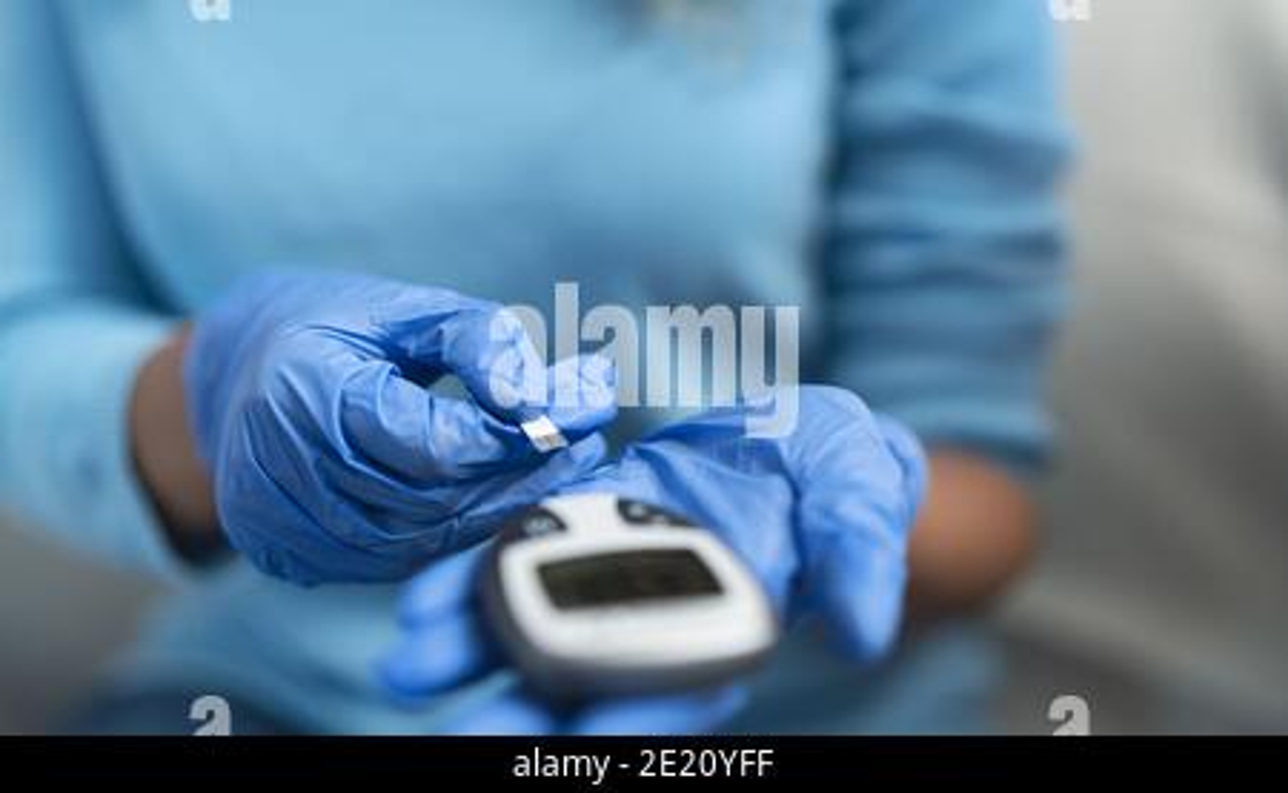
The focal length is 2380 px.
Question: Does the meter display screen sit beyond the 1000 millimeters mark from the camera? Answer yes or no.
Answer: No.

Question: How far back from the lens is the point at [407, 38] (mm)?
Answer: 728

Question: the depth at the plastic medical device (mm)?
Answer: 617

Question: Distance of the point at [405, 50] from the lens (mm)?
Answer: 728

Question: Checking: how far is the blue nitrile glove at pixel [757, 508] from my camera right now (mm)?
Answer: 656

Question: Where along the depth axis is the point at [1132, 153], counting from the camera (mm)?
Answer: 734

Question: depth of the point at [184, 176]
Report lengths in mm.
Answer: 736

